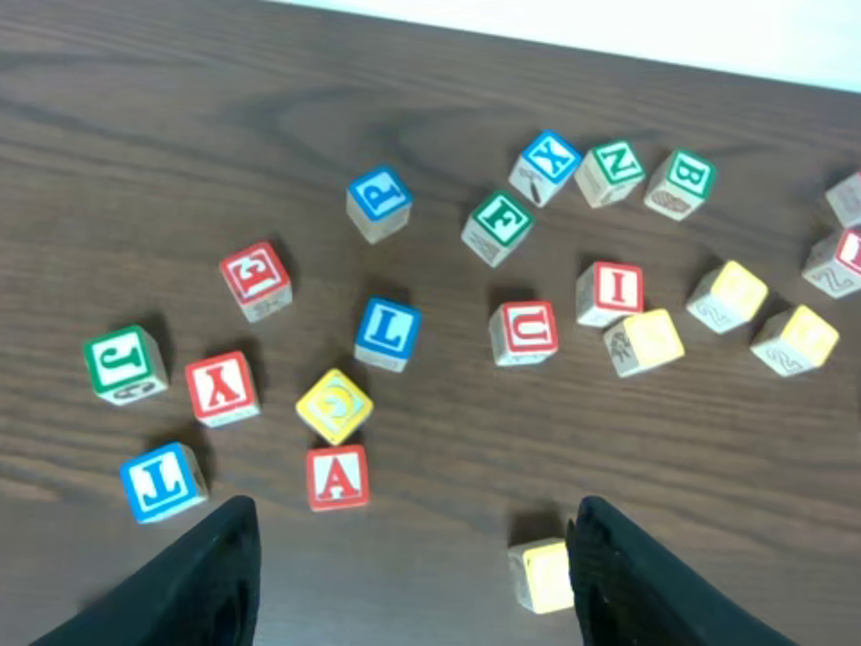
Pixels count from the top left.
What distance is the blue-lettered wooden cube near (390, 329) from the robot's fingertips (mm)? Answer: 230 millimetres
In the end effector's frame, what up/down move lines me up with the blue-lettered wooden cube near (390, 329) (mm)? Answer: down by 73 millimetres
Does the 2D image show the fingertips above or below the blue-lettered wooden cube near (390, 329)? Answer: below
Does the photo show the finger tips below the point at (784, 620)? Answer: no
